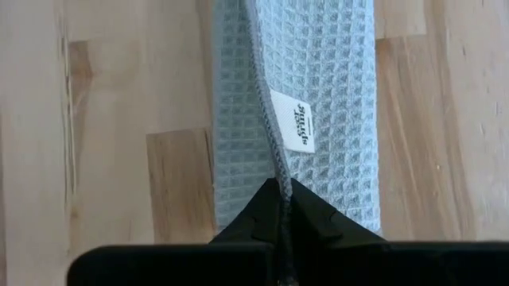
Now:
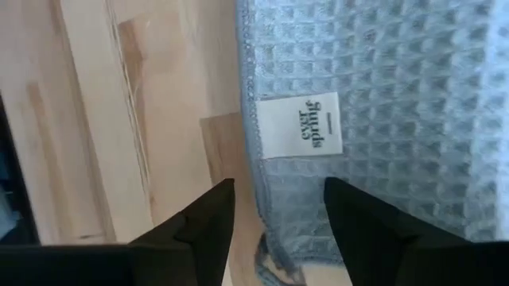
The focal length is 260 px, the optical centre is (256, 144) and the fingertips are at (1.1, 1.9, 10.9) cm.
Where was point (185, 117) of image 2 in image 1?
[130, 133]
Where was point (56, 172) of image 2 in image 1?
out of view
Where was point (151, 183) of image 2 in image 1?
[77, 197]
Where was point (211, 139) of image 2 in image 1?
[155, 153]
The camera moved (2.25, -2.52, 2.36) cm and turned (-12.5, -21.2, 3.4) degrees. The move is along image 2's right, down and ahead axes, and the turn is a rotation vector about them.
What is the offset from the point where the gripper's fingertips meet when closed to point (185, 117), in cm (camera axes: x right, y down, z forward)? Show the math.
In image 1: (130, 133)
Lens distortion: small
Without the rotation = (130, 133) rotated by (12.5, 21.2, -3.4) degrees = (231, 83)
Shift in x = 231 - 185 = 46 px
Pixels from centre = 231 - 256 = -25 px
Depth = (focal length * move right - pixels from centre * move ahead) / shift = (260 * 2.25 - (-25) * 2.36) / 46 = (585 - (-59)) / 46 = 644 / 46 = 14.0 cm
Right of the camera = (x - centre x) * depth / focal length = (185 - 256) * 14.0 / 260 = -3.8 cm
Down from the camera = (y - centre y) * depth / focal length = (117 - 144) * 14.0 / 260 = -1.5 cm
From the fingertips = (right, down, depth) - fingertips = (-3.8, -1.5, 14.0) - (1.1, 1.9, 10.9) = (-4.9, -3.4, 3.1) cm
Would closing now pinch that exact spot? no
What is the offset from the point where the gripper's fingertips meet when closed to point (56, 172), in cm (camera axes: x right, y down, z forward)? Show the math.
In image 1: out of view, so can't triangulate
Depth: about 19.7 cm
Right of the camera: about -15.4 cm
Down from the camera: about 2.2 cm
From the fingertips = (right, down, depth) - fingertips = (-15.4, 2.2, 19.7) - (1.1, 1.9, 10.9) = (-16.5, 0.3, 8.8) cm
Would closing now pinch that exact spot? no
